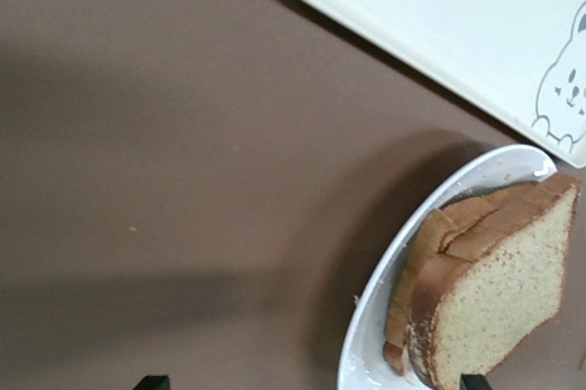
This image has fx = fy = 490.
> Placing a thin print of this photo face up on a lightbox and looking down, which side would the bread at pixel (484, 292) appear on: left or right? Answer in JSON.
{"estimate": "right"}
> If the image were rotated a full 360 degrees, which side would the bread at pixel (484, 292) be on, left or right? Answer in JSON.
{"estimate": "right"}
